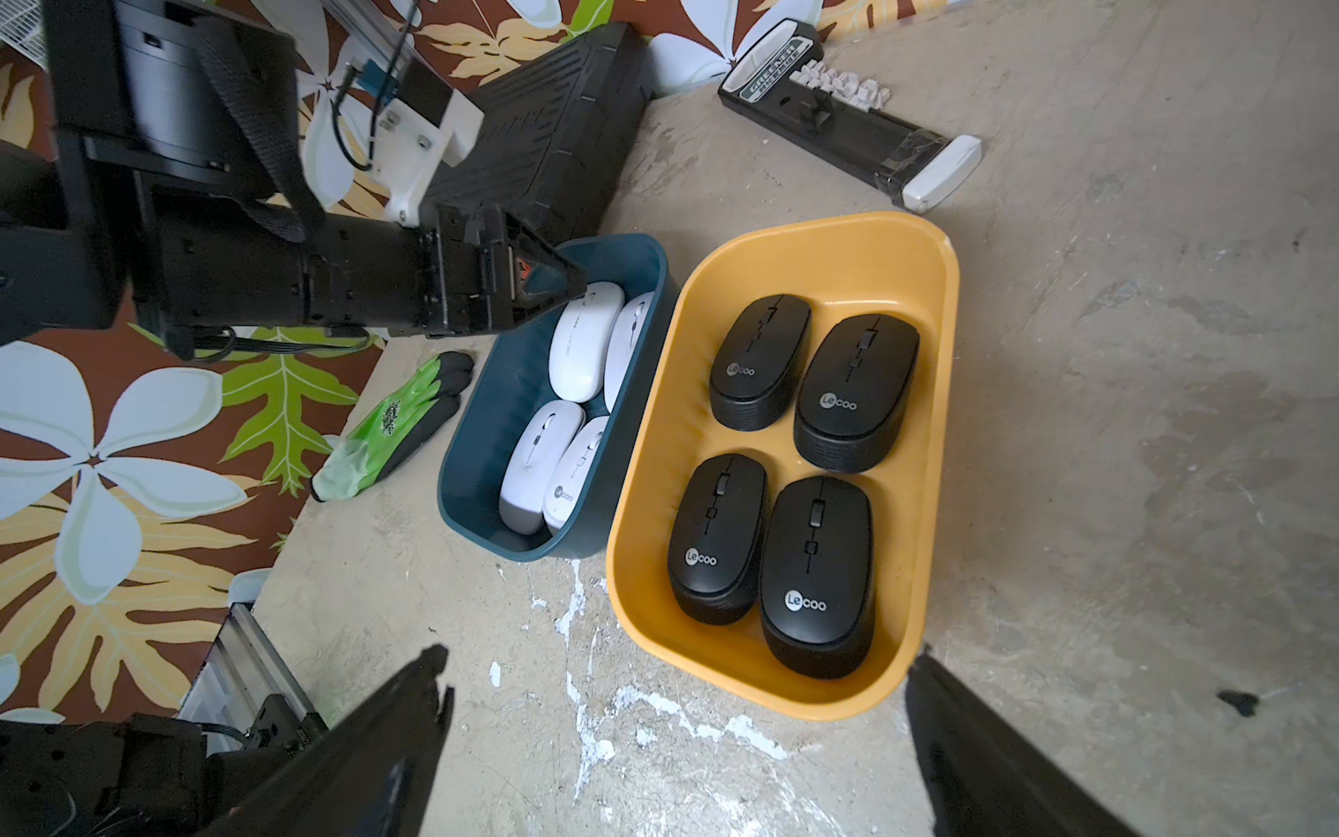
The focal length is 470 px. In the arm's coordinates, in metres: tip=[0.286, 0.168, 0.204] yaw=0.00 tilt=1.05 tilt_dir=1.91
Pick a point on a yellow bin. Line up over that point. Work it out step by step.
Yellow bin: pixel (817, 245)
Where the gripper would land: (831, 690)
Offset right in the picture ≈ 0.028 m (measured in the arm's xy plane; from this camera angle, the point appears left of the landing spot)
Offset up in the picture ≈ 0.229 m
Picture right, in the arm's axes = (cos(yaw), sin(yaw)) = (cos(0.00), sin(0.00)) = (1.000, 0.000)
Picture up, in the arm's axes = (-sin(yaw), cos(yaw)) = (0.000, 1.000)
Move = offset right × picture right + offset up × picture up = 0.028 × (1.000, 0.000) + 0.229 × (0.000, 1.000) = (0.028, 0.229) m
Target = tip + move = (0.286, 0.168) + (0.028, 0.229) = (0.314, 0.397) m
Length of the move = √(0.028² + 0.229²) = 0.231 m
Lined up before the move (within 0.02 m)? 0.231 ≥ 0.02, so no
